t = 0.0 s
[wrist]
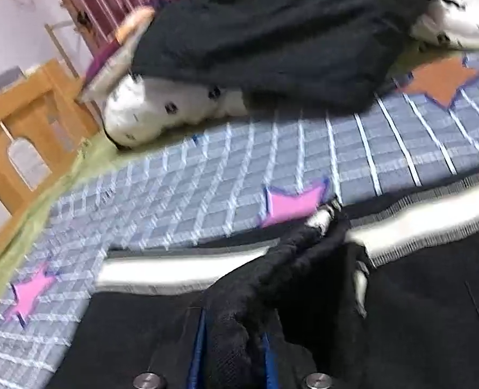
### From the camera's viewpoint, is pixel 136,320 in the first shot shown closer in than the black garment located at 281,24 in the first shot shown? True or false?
True.

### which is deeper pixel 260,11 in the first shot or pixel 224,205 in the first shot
The farther one is pixel 260,11 in the first shot.

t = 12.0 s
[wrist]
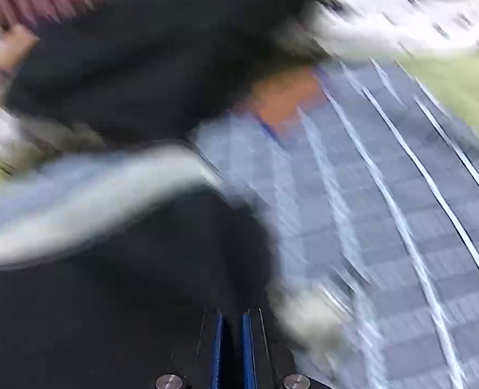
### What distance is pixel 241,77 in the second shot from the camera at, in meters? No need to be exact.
Pixel 241,77 in the second shot sits about 0.47 m away.

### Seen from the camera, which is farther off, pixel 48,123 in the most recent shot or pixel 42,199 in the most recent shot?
Pixel 48,123 in the most recent shot, I'd say.

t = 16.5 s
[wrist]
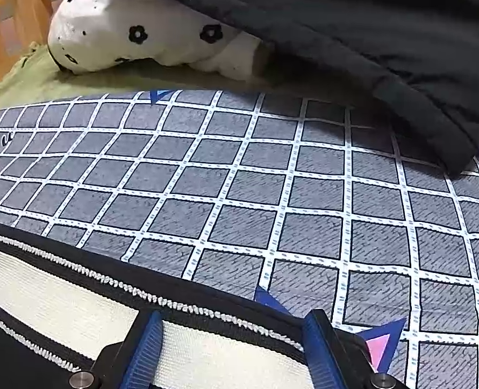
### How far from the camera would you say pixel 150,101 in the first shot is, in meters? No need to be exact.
Its depth is about 0.66 m.

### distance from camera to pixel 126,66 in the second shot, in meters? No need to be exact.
It's 0.45 m away.

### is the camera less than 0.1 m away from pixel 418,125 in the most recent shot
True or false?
False.

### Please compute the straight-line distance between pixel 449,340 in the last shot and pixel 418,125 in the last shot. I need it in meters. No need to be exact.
About 0.15 m, straight-line.

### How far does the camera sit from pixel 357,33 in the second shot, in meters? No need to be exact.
About 0.53 m from the camera.

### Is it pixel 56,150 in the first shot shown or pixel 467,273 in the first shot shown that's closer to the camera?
Pixel 467,273 in the first shot shown sits closer.

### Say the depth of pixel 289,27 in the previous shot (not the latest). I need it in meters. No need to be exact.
0.53 m from the camera.

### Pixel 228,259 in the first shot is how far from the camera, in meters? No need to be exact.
Its depth is about 0.29 m.

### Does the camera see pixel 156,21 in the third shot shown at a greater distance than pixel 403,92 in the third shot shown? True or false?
True.

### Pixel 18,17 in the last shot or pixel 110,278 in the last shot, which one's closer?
Pixel 110,278 in the last shot, I think.

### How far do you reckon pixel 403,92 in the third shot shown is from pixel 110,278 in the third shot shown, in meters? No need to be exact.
Looks like 0.23 m.

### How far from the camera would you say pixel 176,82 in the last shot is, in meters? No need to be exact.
Maybe 0.41 m.

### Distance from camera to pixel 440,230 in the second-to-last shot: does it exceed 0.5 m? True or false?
False.

